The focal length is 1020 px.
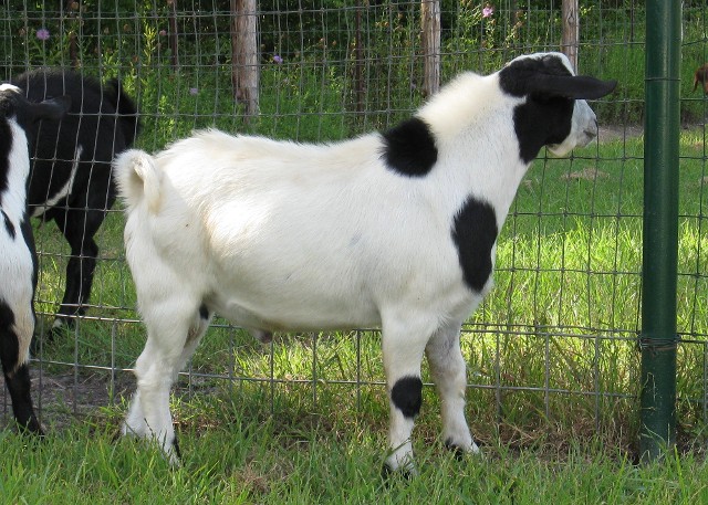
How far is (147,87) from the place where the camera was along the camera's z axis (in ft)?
25.6

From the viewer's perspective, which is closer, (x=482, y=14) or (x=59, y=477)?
(x=59, y=477)

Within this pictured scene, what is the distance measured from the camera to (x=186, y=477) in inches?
142

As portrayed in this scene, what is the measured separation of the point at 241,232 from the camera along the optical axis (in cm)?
362

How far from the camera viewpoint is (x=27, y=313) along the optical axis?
3.98 m

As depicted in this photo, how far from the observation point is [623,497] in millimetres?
3348

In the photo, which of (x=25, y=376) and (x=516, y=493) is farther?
(x=25, y=376)

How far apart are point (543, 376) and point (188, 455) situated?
1.52 m

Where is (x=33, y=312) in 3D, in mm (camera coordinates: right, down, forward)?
(-1288, 240, 4086)

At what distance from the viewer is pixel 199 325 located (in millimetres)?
3918

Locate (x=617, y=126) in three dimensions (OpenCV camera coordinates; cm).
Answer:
(258, -124, 995)

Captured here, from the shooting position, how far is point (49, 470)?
3539 mm

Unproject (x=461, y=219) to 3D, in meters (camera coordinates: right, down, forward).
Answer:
(0.38, -0.12, 3.57)

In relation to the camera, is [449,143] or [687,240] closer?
[449,143]

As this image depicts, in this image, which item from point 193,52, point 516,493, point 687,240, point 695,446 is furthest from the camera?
point 193,52

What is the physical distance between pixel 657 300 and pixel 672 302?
0.06 meters

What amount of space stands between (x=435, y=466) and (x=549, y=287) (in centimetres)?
194

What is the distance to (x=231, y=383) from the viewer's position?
4.42 m

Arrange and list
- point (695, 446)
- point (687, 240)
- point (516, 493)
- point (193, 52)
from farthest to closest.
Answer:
point (193, 52)
point (687, 240)
point (695, 446)
point (516, 493)

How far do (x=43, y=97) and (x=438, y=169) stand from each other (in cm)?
270

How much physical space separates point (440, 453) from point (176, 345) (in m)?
1.06

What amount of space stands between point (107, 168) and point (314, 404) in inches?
96.5

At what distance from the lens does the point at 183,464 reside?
12.1ft
